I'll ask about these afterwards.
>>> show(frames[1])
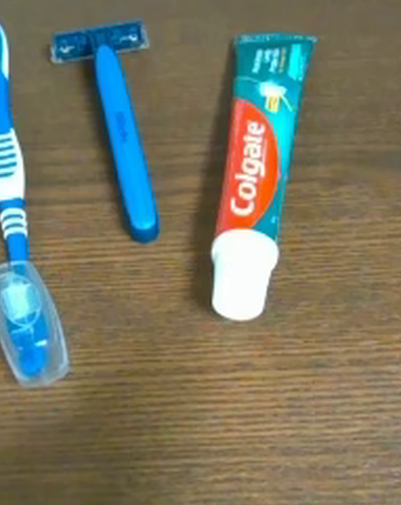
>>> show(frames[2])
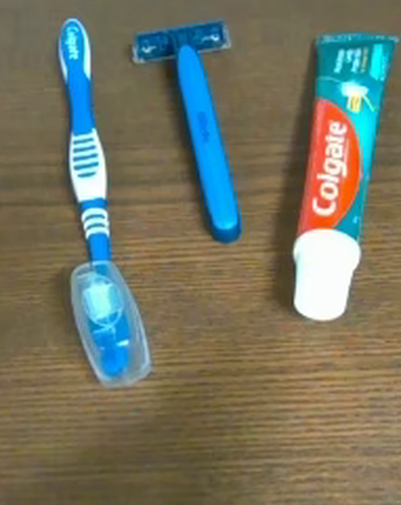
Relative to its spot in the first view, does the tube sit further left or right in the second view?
right
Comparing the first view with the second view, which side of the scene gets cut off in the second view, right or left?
right
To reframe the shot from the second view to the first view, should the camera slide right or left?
right
